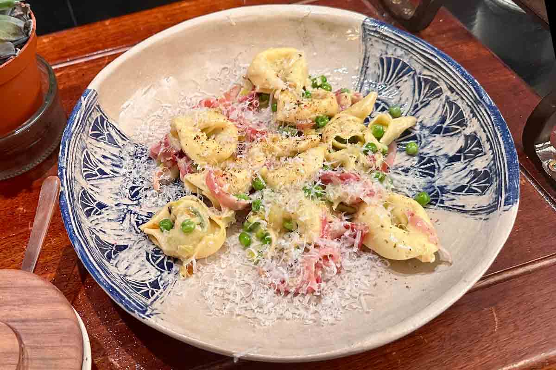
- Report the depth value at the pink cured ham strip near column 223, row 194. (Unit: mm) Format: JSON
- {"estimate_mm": 399}
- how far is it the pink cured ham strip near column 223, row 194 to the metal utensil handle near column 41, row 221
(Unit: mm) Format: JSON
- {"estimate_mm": 101}
